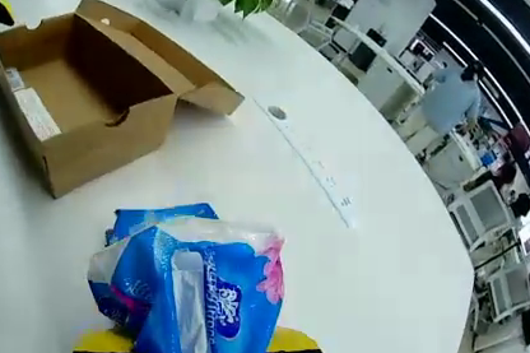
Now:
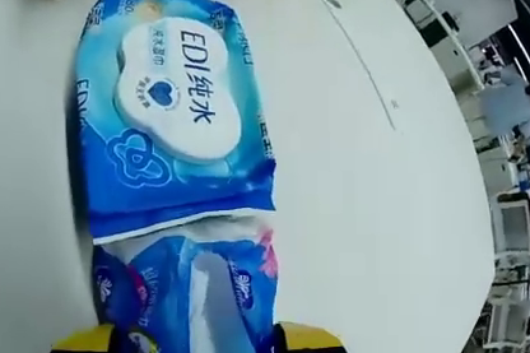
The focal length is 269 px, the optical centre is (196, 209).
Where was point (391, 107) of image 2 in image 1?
[344, 206]
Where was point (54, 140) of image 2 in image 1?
hidden
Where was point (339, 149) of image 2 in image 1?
[307, 277]
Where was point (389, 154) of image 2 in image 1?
[347, 254]
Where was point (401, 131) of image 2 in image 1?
[355, 223]
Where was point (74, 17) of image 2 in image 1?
[80, 222]
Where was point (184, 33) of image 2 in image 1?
hidden
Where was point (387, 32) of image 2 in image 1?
[329, 113]
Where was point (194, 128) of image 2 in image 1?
hidden
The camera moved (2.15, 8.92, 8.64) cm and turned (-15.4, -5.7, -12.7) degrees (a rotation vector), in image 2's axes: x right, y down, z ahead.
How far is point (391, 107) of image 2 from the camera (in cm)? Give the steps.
Same point in image 1: (344, 206)
Lens distortion: too large to triangulate
Depth by eye ≈ 27.7 cm
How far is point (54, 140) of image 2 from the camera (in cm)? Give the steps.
Same point in image 1: hidden, so can't triangulate
Depth by eye ≈ 15.4 cm
